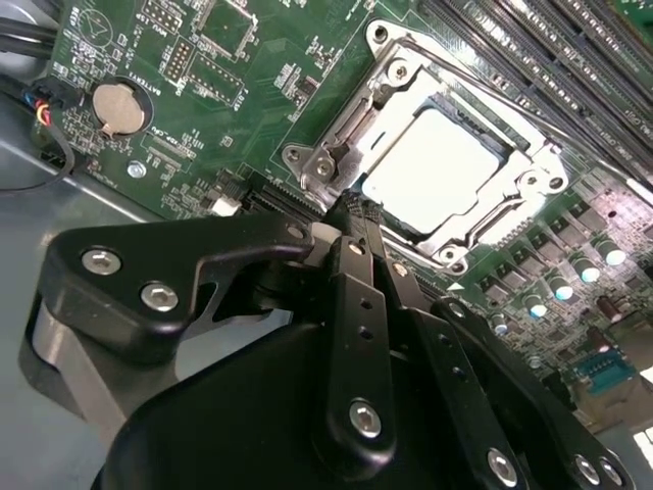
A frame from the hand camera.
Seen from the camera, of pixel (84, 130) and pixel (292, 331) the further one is pixel (84, 130).
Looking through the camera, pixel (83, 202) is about 171mm away.
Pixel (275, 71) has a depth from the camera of 150mm.
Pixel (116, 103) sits 154mm from the camera.
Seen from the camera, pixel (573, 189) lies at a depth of 168mm.
